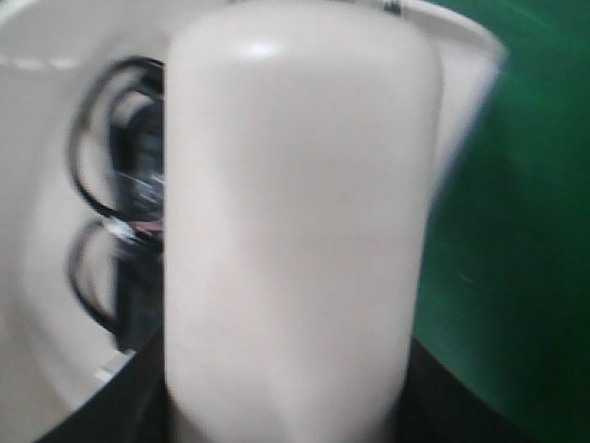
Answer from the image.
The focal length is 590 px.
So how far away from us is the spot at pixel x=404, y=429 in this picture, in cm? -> About 9.5 cm
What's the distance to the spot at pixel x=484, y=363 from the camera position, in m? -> About 0.236 m
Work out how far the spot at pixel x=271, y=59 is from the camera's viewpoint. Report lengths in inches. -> About 3.0 in
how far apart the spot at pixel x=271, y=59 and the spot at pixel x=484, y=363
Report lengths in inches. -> About 7.6 in
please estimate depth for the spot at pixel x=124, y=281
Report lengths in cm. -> About 24.2 cm
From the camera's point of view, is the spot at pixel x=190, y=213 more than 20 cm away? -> No
